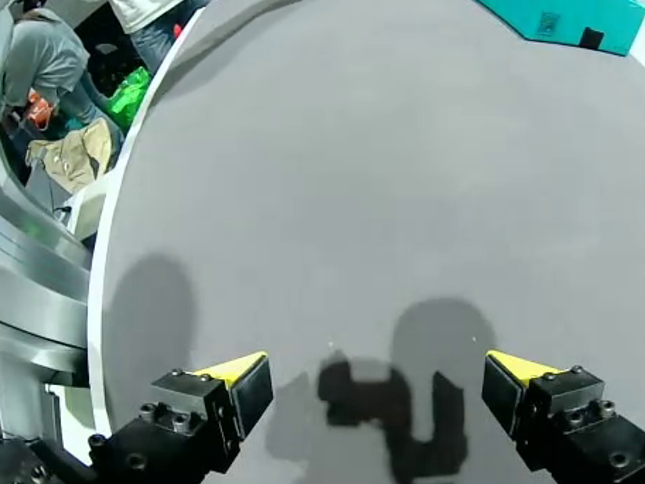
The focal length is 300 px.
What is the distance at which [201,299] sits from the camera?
0.780 feet

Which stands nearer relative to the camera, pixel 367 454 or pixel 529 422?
pixel 529 422

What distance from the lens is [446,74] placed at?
0.291 m

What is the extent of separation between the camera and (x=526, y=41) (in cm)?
30.7

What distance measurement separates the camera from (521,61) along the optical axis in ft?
0.938

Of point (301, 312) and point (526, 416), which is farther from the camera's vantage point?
point (301, 312)

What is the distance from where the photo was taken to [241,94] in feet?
1.143

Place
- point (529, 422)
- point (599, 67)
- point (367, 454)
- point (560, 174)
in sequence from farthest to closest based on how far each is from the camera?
point (599, 67)
point (560, 174)
point (367, 454)
point (529, 422)

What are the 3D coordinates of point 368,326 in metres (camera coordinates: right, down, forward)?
(0.031, 0.058, 0.199)

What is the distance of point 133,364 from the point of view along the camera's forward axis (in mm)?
229

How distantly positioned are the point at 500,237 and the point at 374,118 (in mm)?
166

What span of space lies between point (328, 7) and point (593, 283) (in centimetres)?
58.4

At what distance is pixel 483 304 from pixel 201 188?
0.278 m

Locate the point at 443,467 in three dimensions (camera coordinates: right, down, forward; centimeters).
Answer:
(7.3, 15.1, 14.5)

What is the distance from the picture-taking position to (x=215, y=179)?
0.952 ft

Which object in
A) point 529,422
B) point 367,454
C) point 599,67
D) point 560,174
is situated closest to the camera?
point 529,422

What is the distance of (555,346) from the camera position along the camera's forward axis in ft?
0.516

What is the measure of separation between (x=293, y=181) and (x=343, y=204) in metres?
0.053

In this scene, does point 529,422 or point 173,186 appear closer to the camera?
point 529,422

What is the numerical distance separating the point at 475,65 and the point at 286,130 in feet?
0.809

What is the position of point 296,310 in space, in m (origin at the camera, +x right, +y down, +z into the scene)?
(-0.020, 0.050, 0.215)

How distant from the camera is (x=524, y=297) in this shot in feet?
0.585

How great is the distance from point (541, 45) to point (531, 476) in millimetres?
548
